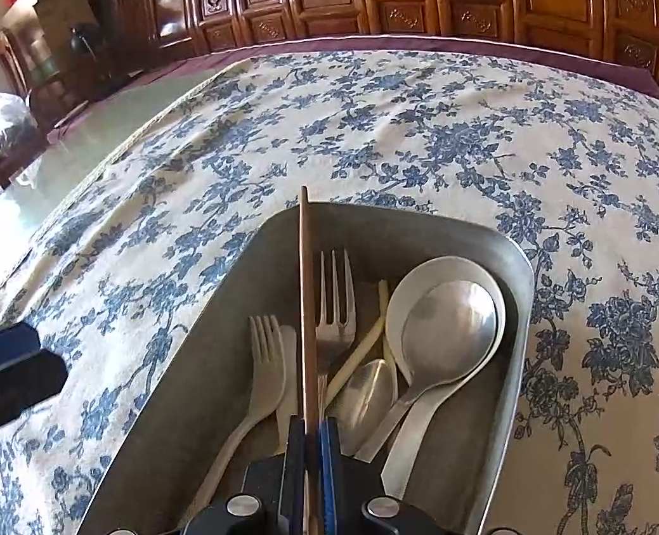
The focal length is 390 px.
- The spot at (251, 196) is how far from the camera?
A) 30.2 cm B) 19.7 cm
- A)
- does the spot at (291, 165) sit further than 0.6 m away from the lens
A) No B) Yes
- A)
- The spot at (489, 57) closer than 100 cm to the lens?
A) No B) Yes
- B)
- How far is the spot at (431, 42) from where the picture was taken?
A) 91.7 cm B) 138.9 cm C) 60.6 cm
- A)
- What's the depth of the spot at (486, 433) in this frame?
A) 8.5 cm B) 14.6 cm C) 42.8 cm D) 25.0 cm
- B)
